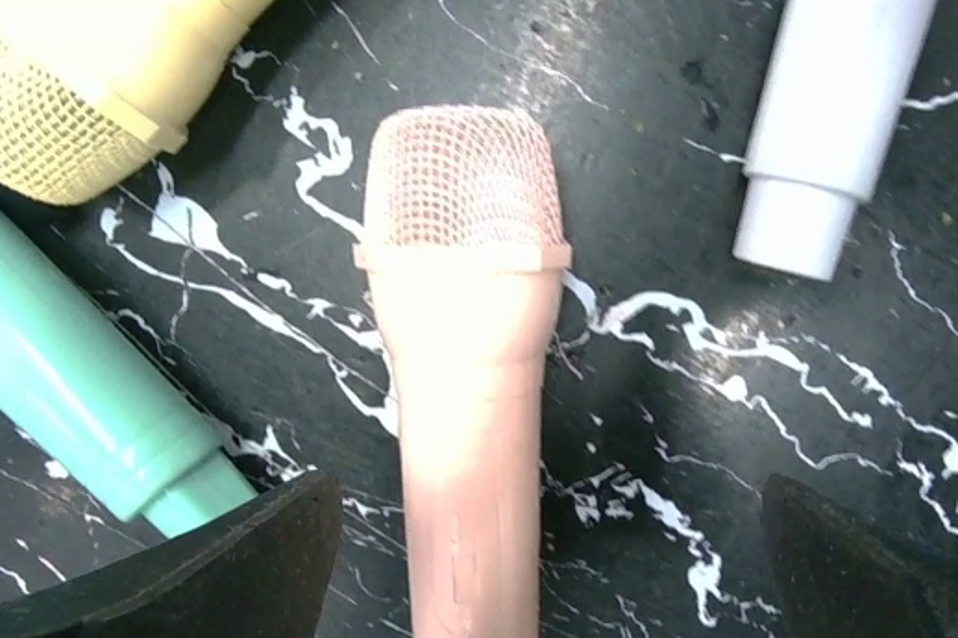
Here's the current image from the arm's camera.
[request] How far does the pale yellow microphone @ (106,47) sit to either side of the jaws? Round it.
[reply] left by 4 inches
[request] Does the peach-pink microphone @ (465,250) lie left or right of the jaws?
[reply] left
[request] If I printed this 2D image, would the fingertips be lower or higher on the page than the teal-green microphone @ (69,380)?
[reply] lower
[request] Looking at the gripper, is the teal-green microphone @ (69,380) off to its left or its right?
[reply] left
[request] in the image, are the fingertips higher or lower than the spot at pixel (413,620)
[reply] higher
